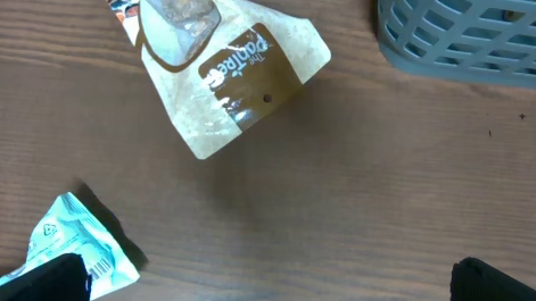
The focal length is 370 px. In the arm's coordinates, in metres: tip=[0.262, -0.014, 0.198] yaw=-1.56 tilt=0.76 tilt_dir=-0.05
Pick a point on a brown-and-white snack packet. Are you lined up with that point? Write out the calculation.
Brown-and-white snack packet: pixel (234, 55)
Spot straight below the gripper: (253, 266)
Offset right in the image ≈ -0.019 m
Offset up in the image ≈ 0.166 m
Image right, in the arm's axes = (cos(yaw), sin(yaw)) = (cos(-1.56), sin(-1.56)) = (0.011, -1.000)
Image up, in the arm's axes = (-sin(yaw), cos(yaw)) = (1.000, 0.011)
Move = offset right * image right + offset up * image up = -0.019 * (0.011, -1.000) + 0.166 * (1.000, 0.011) = (0.166, 0.021) m
Goal = tip + move = (0.262, -0.014) + (0.166, 0.021) = (0.428, 0.007) m
Length of the move = sqrt(0.166^2 + 0.021^2) = 0.167 m
Lined up (within 0.02 m)? 0.167 >= 0.02, so no
